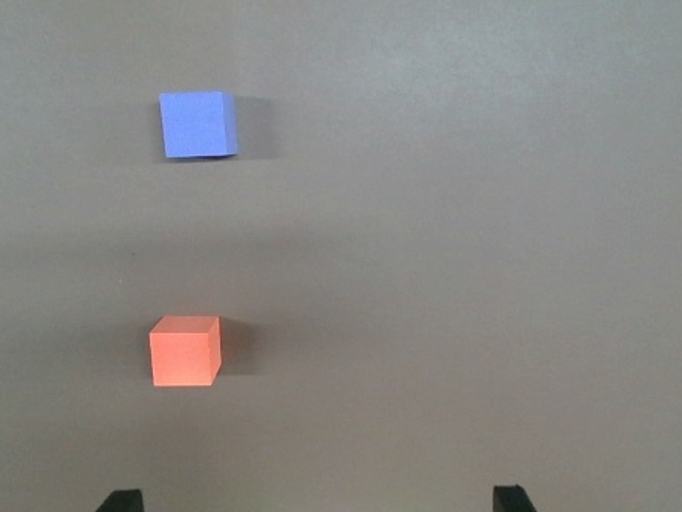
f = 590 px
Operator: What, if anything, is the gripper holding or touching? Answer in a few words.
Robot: Nothing
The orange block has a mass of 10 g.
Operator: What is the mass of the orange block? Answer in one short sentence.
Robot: The orange block has a mass of 10 g.
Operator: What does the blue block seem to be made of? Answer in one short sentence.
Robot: It seems to be made of a matte solid material, possibly foam or painted wood.
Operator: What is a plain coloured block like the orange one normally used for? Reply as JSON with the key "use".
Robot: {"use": "stacking and building"}
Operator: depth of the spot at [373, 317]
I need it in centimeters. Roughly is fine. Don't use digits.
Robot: Sixty-seven centimetres.
